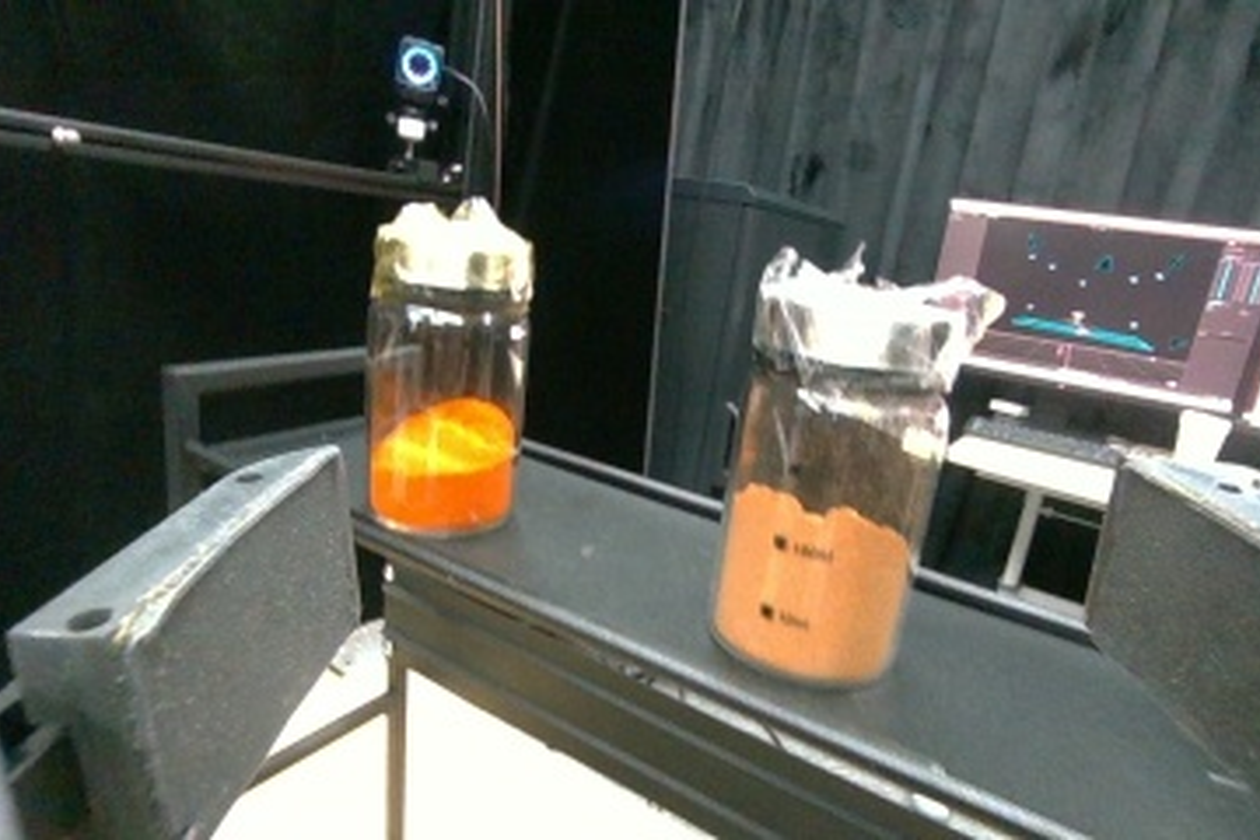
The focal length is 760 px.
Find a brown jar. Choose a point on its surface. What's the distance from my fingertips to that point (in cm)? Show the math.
Where the fingertips would meet: at (709, 463), depth ≈ 11.2 cm
Brown jar: at (827, 491), depth ≈ 20.4 cm
Ahead = object depth - fingertip depth = 20.4 - 11.2 = 9.2 cm
Right of the fingertips ≈ 3.9 cm
Down from the fingertips ≈ 1.3 cm
Straight-line distance = √(ahead² + right² + down²) = √(9.2² + 3.9² + 1.3²) = 10.1 cm
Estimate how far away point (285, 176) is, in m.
1.146
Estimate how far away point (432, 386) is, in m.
0.266
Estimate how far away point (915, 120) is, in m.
2.053
